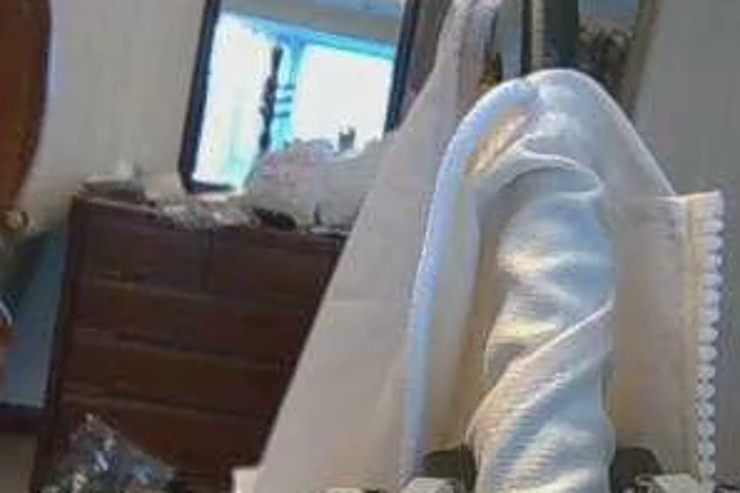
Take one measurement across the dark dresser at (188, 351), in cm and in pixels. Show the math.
Real size ≈ 71.7 cm
Edges: (172, 463), (206, 229)
Size in pixels = √((206 − 172)² + (463 − 229)²) = 236 px
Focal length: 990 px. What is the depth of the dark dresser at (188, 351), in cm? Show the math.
Distance from the camera = focal length × real size ÷ size in pixels = 990 × 71.7 ÷ 236 = 300.8 cm
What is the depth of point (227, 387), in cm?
296.7
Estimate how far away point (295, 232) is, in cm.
296.1
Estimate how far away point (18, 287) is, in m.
3.129
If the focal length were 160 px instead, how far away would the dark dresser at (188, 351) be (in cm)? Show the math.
Distance from the camera = focal length × real size ÷ size in pixels = 160 × 71.7 ÷ 236 = 48.6 cm
